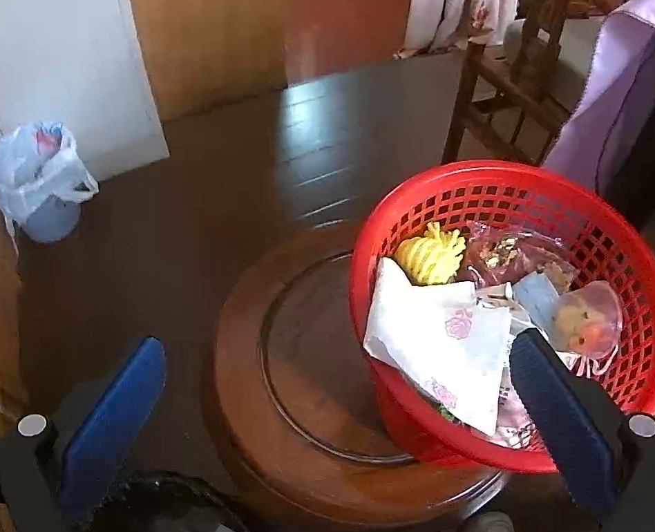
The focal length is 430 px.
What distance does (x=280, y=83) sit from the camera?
1.519m

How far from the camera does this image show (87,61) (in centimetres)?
81.8

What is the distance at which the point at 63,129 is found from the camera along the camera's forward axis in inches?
33.40

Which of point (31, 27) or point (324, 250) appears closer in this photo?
point (324, 250)

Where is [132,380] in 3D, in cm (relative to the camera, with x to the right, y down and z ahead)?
(-4.7, 2.9, 9.4)

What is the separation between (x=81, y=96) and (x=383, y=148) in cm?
85.2

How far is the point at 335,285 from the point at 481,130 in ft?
1.690

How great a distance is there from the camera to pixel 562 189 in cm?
26.6

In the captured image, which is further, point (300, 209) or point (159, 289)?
point (300, 209)

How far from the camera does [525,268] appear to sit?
0.975ft

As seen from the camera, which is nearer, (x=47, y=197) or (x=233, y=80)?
(x=47, y=197)

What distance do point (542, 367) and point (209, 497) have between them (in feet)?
1.815

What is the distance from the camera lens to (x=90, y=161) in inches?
40.10

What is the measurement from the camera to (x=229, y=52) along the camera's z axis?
132.1 cm

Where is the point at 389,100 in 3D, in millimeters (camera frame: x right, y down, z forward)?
(211, -561, 1364)

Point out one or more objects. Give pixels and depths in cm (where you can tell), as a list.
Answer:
- wooden chair (517, 78): 62.9 cm
- red plastic basket (649, 271): 22.5 cm
- round wooden stool (310, 361): 38.9 cm
- small clear bag (590, 316)
- white cabinet (13, 2): 59.9 cm
- white bag (37, 182): 75.2 cm

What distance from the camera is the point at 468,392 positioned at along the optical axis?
0.649 feet

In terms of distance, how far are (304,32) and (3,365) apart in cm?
196.1
